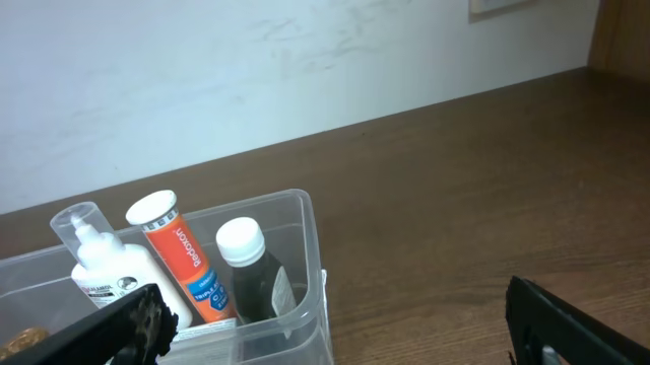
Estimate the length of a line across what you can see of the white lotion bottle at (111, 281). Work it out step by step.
Real size ≈ 5.8 cm
Edges: (93, 300), (144, 248)
Size in pixels = sqrt((144 - 93)^2 + (300 - 248)^2) = 73 px
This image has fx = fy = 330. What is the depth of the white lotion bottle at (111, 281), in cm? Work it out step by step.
Distance = focal length * real size / size in pixels = 330 * 5.8 / 73 = 26.2 cm
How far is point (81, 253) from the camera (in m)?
0.238
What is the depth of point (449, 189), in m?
0.399
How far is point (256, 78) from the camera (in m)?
0.566
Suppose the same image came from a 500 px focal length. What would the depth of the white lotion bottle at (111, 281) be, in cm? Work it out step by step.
Distance = focal length * real size / size in pixels = 500 * 5.8 / 73 = 39.7 cm
